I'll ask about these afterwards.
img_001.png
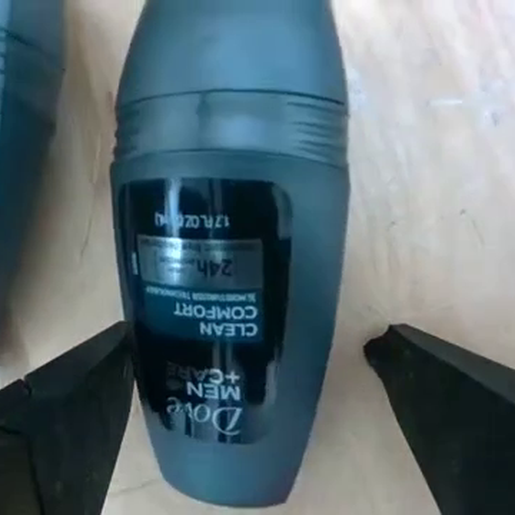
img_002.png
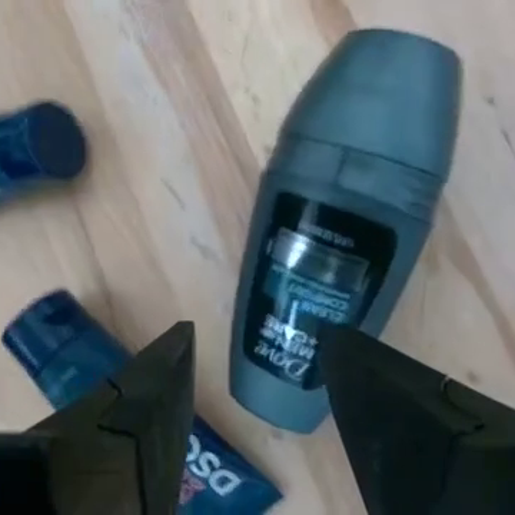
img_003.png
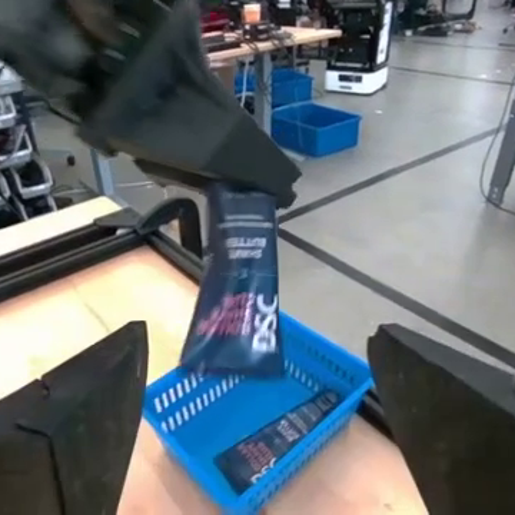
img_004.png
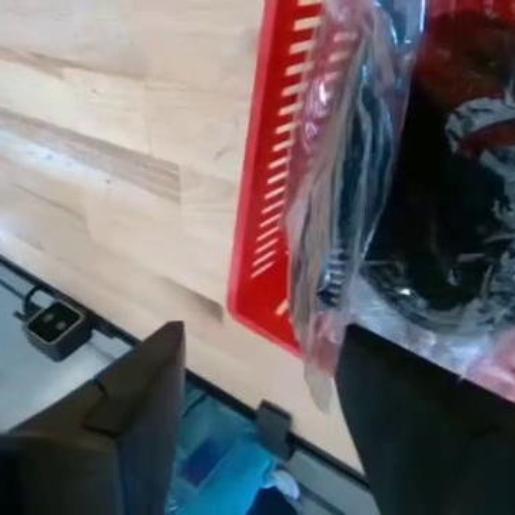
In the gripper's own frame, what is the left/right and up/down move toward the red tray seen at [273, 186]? About 0.013 m to the right and 0.020 m up.
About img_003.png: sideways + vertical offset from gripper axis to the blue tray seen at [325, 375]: Jog 0.081 m to the right and 0.165 m down.
